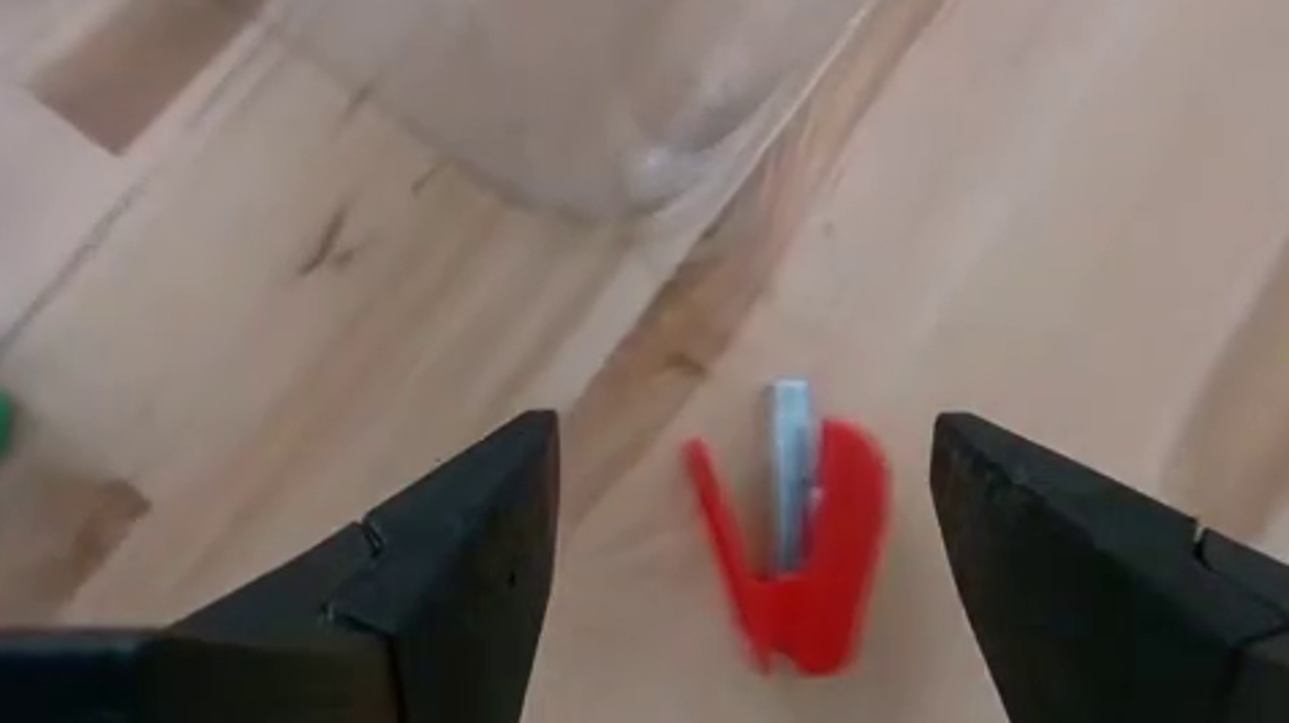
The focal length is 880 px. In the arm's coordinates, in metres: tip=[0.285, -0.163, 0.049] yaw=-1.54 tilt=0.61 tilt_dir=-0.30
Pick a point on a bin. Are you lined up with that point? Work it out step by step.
Bin: at (602, 31)
Spot straight below the gripper: (650, 478)
Error right in the picture ≈ -0.011 m
Error up in the picture ≈ 0.090 m
Picture right, in the arm's axes = (cos(yaw), sin(yaw)) = (cos(-1.54), sin(-1.54)) = (0.031, -1.000)
Picture up, in the arm's axes = (-sin(yaw), cos(yaw)) = (1.000, 0.031)
Move = error right × picture right + error up × picture up = -0.011 × (0.031, -1.000) + 0.090 × (1.000, 0.031) = (0.090, 0.014) m
New position = tip + move = (0.285, -0.163) + (0.090, 0.014) = (0.375, -0.149) m
Length of the move = √(0.090² + 0.014²) = 0.091 m
Lined up (within 0.02 m)? 0.091 ≥ 0.02, so no
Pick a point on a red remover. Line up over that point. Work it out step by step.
Red remover: at (792, 544)
Spot straight below the gripper: (650, 478)
Error right in the picture ≈ 0.024 m
Error up in the picture ≈ -0.012 m
Picture right, in the arm's axes = (cos(yaw), sin(yaw)) = (cos(-1.54), sin(-1.54)) = (0.031, -1.000)
Picture up, in the arm's axes = (-sin(yaw), cos(yaw)) = (1.000, 0.031)
Move = error right × picture right + error up × picture up = 0.024 × (0.031, -1.000) + (-0.012) × (1.000, 0.031) = (-0.011, -0.024) m
New position = tip + move = (0.285, -0.163) + (-0.011, -0.024) = (0.274, -0.187) m
Length of the move = √((-0.011)² + (-0.024)²) = 0.026 m
Lined up to begin with (within 0.02 m)? 0.026 ≥ 0.02, so no
